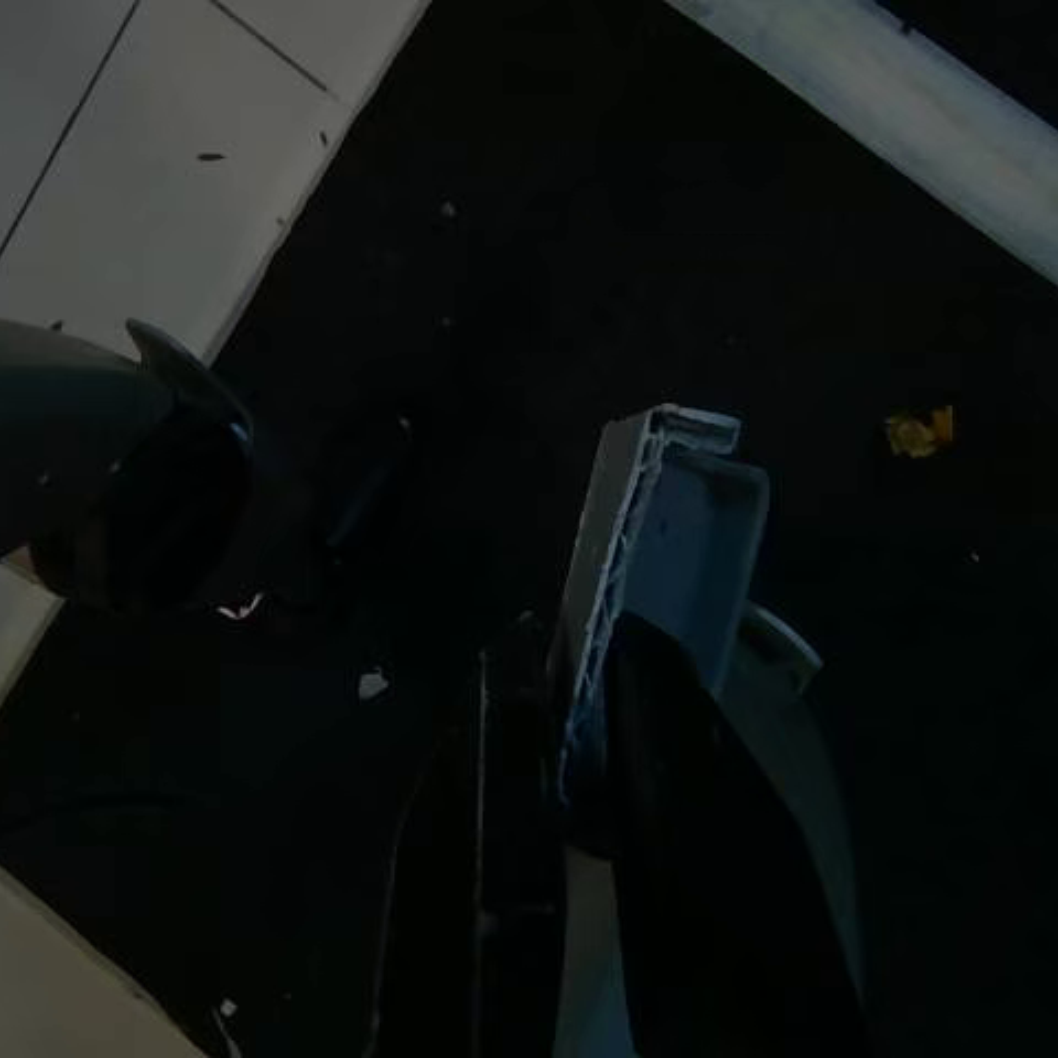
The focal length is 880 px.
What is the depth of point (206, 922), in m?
0.74
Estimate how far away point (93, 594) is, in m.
0.32
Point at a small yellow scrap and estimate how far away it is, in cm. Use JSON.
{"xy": [918, 433], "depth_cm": 57.3}
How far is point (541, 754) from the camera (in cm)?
8.2
